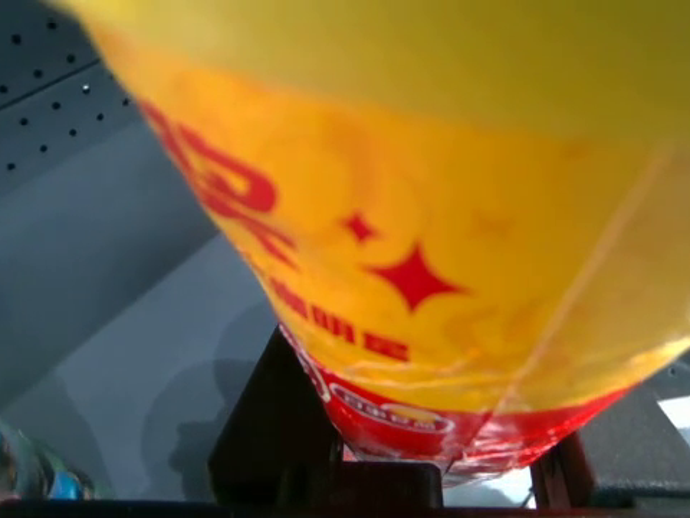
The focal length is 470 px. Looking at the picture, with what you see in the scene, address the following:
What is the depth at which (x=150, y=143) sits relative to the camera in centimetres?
40.0

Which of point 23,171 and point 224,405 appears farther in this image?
point 23,171

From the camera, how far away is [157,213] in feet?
1.155

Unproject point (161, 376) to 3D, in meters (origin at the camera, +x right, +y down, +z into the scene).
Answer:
(-0.103, 0.067, 0.275)

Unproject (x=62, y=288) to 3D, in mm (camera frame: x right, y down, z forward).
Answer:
(-177, 19, 311)

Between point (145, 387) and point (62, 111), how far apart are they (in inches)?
8.92

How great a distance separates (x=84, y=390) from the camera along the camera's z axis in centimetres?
27.1

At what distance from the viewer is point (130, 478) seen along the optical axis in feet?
0.796

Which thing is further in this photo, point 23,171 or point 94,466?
point 23,171

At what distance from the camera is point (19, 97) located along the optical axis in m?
0.344

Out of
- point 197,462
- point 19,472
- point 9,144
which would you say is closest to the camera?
point 19,472

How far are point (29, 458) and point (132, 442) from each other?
89 mm

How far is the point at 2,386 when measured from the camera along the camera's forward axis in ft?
0.895

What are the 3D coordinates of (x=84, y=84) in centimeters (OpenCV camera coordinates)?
(-19.5, -13.2, 37.1)

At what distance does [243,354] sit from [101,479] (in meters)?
0.091

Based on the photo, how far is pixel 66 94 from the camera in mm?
364

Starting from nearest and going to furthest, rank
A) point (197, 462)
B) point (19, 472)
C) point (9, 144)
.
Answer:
point (19, 472), point (197, 462), point (9, 144)

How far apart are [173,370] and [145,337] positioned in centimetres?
3.0

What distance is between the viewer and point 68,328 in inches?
11.60

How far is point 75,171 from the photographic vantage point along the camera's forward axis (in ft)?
1.219

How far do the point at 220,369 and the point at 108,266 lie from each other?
0.112 m

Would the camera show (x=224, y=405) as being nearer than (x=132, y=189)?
Yes

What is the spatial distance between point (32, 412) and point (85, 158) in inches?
7.87
